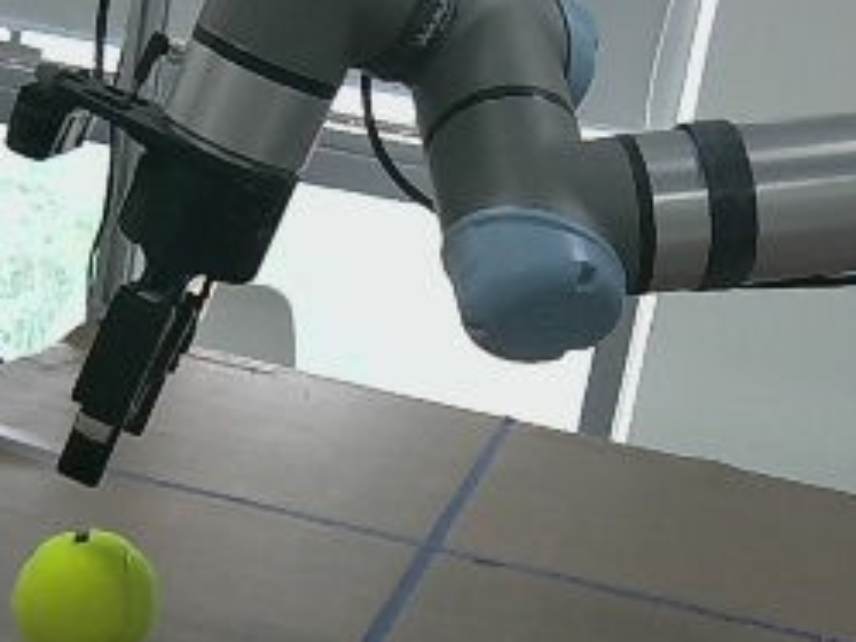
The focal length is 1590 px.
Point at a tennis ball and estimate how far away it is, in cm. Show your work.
Location: (87, 592)
Edge pixels: (12, 599), (156, 599)
Size in pixels = 156 - 12 = 144 px
Physical size ≈ 6.8 cm
Depth = focal length × physical size / size in pixels = 1590 × 6.8 / 144 = 75.1 cm
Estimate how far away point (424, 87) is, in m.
0.722
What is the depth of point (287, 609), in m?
0.900
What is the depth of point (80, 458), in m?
0.743
